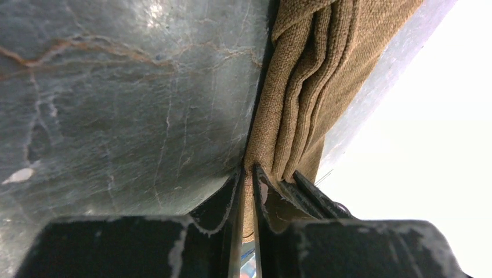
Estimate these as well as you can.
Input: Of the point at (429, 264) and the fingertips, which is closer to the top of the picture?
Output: the fingertips
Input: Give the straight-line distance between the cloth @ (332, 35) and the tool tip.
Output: approx. 0.087m
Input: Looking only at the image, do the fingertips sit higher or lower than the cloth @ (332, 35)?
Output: lower
